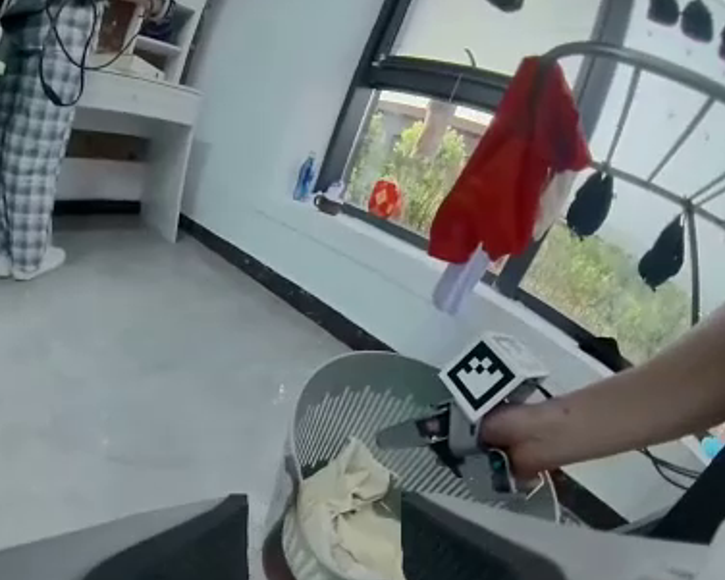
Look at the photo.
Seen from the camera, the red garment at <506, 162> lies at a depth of 17.4 inches.
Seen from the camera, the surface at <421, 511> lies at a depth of 2.7 inches.
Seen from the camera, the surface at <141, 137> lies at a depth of 55.7 inches.
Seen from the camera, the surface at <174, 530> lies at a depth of 1.8 inches.
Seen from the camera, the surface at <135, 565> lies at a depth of 1.2 inches.
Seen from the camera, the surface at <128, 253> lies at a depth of 41.9 inches.
